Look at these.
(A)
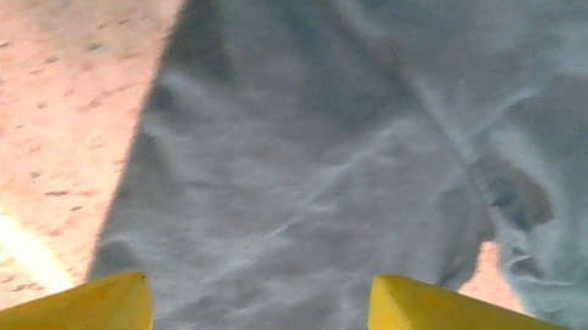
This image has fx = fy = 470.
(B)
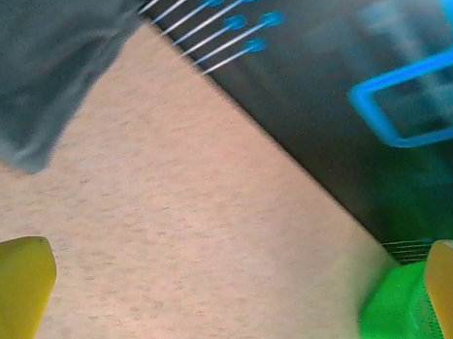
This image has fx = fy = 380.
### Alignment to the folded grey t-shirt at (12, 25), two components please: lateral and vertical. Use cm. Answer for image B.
Move the gripper 18.2 cm to the left and 0.5 cm up.

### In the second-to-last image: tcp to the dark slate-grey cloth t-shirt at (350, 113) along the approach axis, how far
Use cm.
10.6 cm forward.

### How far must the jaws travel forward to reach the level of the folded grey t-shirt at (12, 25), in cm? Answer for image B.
Looks like 22.9 cm.

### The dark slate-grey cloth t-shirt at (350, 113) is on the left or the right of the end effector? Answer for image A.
The answer is right.

